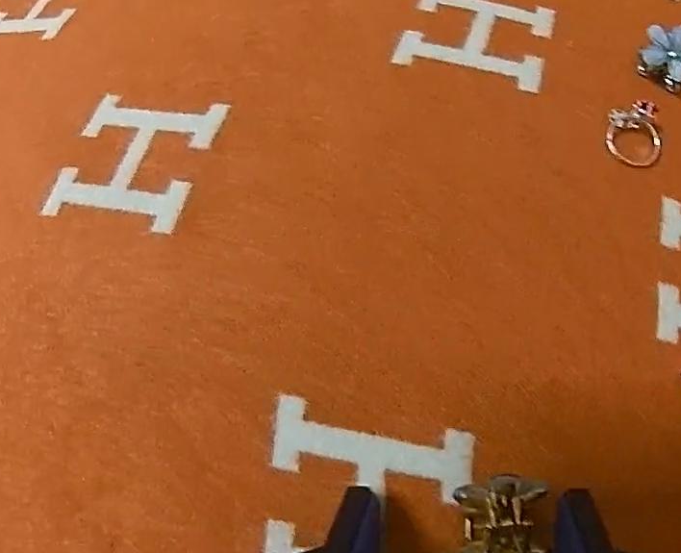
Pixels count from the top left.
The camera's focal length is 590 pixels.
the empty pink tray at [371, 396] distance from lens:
not in the image
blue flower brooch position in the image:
[669, 55]
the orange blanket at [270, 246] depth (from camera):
0.149 m
